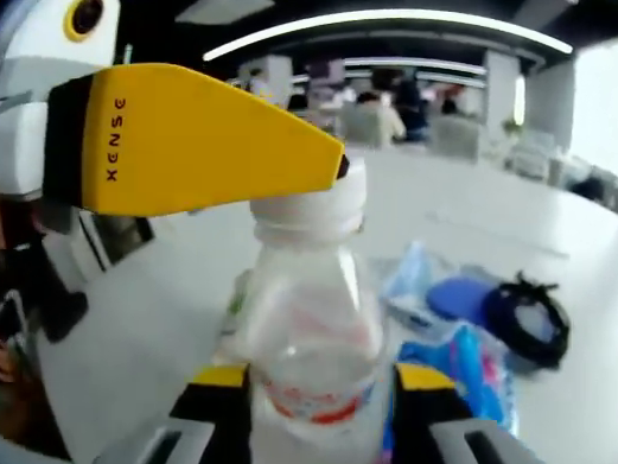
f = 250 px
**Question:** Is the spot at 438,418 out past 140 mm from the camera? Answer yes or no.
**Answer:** no

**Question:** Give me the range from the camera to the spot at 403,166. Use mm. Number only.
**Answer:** 732

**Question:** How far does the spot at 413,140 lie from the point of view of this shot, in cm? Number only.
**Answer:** 203

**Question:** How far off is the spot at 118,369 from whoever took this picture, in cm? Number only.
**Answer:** 18

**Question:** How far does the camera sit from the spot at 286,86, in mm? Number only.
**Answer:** 4199

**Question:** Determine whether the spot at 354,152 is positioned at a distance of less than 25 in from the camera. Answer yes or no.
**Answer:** no

